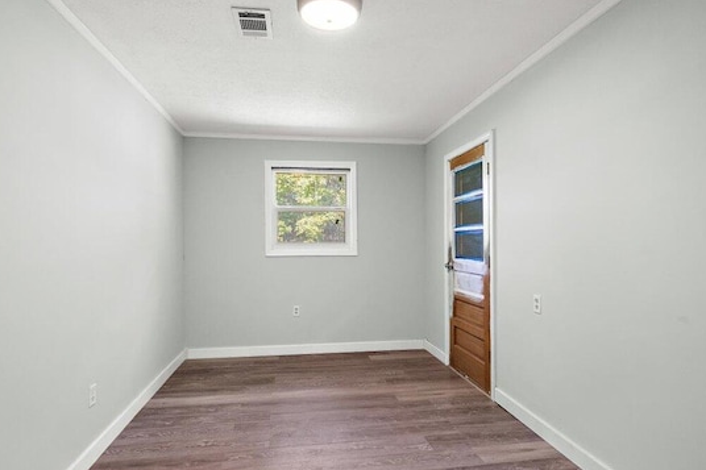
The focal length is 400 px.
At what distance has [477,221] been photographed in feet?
12.0

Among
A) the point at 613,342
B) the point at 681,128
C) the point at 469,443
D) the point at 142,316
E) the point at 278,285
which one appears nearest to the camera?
the point at 681,128

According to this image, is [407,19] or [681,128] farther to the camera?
[407,19]

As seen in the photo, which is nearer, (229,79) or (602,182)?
(602,182)

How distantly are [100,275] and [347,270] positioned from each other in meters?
2.76

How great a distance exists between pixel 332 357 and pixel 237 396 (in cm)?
134

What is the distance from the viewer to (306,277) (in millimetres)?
4669

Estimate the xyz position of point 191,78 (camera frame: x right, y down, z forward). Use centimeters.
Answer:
(-120, -116, 293)

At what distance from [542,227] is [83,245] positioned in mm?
2781

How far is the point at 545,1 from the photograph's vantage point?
6.73 feet

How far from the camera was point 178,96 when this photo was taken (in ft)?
10.9

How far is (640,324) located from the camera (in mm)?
1941

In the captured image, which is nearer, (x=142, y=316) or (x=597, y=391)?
(x=597, y=391)

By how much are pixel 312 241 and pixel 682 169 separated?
3.60m

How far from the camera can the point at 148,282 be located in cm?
328

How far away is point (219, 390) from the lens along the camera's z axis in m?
3.52

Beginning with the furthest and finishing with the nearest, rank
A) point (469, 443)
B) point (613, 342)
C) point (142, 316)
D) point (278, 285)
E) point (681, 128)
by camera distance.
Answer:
1. point (278, 285)
2. point (142, 316)
3. point (469, 443)
4. point (613, 342)
5. point (681, 128)

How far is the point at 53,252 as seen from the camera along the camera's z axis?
1.91 metres

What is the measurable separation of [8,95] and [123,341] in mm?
1769

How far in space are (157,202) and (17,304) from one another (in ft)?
6.51

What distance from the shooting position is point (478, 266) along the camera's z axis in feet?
11.7

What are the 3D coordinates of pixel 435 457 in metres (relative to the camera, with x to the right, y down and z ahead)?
(0.49, 1.33, 2.45)

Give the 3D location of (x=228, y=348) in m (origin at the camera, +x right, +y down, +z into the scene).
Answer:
(-1.40, 1.27, 4.52)
